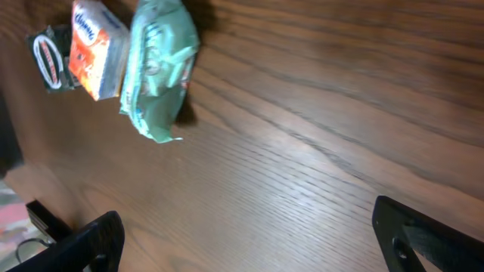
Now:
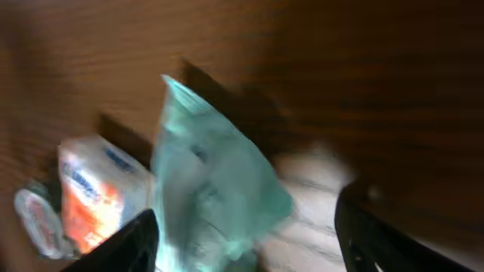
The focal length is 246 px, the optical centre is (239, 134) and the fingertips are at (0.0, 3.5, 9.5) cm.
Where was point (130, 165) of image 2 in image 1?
[119, 26]
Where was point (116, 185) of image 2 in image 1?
[109, 34]
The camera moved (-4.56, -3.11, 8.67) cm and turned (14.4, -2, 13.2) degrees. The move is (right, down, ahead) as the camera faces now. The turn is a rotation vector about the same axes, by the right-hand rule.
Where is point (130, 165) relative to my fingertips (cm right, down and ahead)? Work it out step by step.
Same point in image 1: (119, 26)
Lens distortion: small
With the camera's turn undone = (119, 26) rotated by (-14.4, 2, -13.2) degrees = (123, 121)
Shift in y = 121 - 165 = -44 px
Pixels from centre = 121 - 134 = -13 px
Depth = (focal length · move down - pixels from centre · move ahead) / shift = (246 · (-3.11) - (-13) · 8.67) / (-44) = (-765.06 - (-112.71)) / (-44) = -652.35 / (-44) = 14.8 cm
Right of the camera = (x - centre x) · depth / focal length = (130 - 239) · 14.8 / 246 = -6.6 cm
Down from the camera = (y - centre y) · depth / focal length = (165 - 134) · 14.8 / 246 = 1.9 cm
Offset = (right, down, depth) - fingertips = (-6.6, 1.9, 14.8) - (0.0, 3.5, 9.5) = (-6.6, -1.6, 5.3) cm
If I closed now, would that point be between the fingertips? no
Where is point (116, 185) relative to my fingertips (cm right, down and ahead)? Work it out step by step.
Same point in image 1: (109, 34)
Lens distortion: small
With the camera's turn undone = (109, 34) rotated by (-14.4, 2, -13.2) degrees = (115, 130)
Shift in y = 130 - 185 = -55 px
Pixels from centre = 130 - 134 = -4 px
Depth = (focal length · move down - pixels from centre · move ahead) / shift = (246 · (-3.11) - (-4) · 8.67) / (-55) = (-765.06 - (-34.68)) / (-55) = -730.38 / (-55) = 13.3 cm
Right of the camera = (x - centre x) · depth / focal length = (116 - 239) · 13.3 / 246 = -6.7 cm
Down from the camera = (y - centre y) · depth / focal length = (185 - 134) · 13.3 / 246 = 2.8 cm
Offset = (right, down, depth) - fingertips = (-6.7, 2.8, 13.3) - (0.0, 3.5, 9.5) = (-6.7, -0.7, 3.8) cm
If I closed now, would that point be between the fingertips? no
